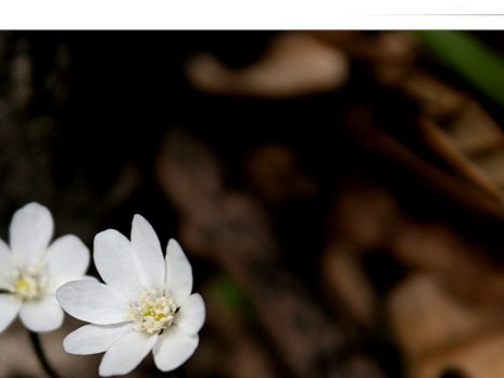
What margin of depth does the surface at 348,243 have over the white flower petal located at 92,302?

5.8 cm

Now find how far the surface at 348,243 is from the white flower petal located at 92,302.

7.1 cm

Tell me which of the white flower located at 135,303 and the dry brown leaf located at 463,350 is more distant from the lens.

The dry brown leaf

